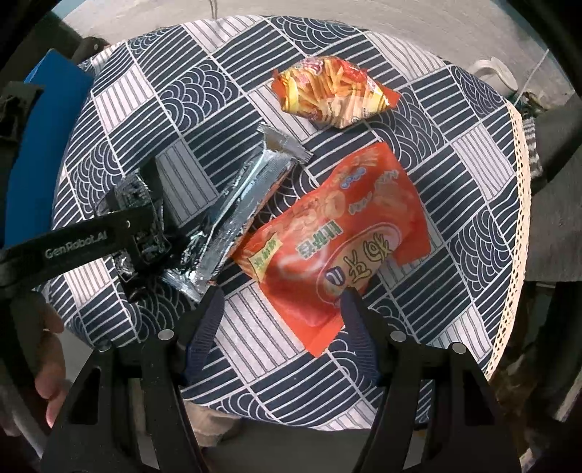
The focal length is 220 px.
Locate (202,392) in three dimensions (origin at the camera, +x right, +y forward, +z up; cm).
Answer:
(-6.9, 15.2, -13.7)

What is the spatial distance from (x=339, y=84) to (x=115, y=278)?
10.44 inches

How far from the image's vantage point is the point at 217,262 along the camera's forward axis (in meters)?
0.166

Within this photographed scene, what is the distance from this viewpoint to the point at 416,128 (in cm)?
17.0

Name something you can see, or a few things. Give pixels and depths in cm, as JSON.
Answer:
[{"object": "patterned tablecloth", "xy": [454, 175], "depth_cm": 16.6}, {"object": "black packet", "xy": [132, 193], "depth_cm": 16.3}]

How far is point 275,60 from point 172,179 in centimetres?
15.4

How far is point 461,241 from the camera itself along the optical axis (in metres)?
0.166

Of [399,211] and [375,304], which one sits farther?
[375,304]

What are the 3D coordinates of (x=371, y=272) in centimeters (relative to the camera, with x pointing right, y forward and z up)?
(6.2, 14.5, -2.6)

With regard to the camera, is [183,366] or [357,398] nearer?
[183,366]

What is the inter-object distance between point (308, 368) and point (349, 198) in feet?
0.460

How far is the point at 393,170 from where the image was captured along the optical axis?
0.148m

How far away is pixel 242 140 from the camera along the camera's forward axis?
18.5 cm

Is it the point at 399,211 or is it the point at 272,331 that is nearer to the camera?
the point at 399,211

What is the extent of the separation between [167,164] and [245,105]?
92 mm

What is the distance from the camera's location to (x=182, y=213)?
7.34 inches

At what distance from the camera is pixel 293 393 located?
0.508ft

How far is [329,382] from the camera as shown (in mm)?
160
